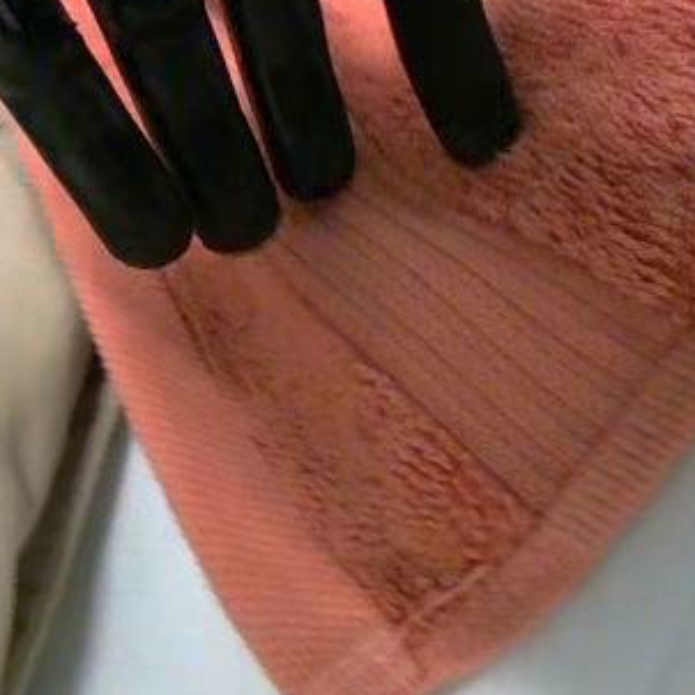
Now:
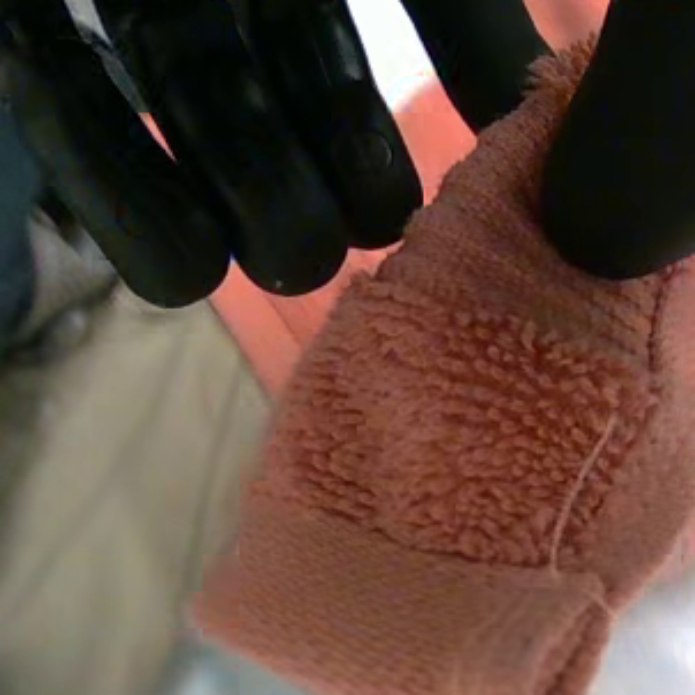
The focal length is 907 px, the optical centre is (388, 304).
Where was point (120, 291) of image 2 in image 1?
out of view
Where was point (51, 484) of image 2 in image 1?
out of view
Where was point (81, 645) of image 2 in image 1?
out of view
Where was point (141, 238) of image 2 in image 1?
moved
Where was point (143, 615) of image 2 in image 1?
out of view
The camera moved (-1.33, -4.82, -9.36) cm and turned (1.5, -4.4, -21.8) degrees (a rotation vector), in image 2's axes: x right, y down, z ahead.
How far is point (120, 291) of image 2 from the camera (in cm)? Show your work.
Match in image 1: out of view, so can't triangulate
Depth by eye ≈ 31.1 cm
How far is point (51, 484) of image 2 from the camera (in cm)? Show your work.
Match in image 1: out of view, so can't triangulate
Depth by eye ≈ 24.6 cm
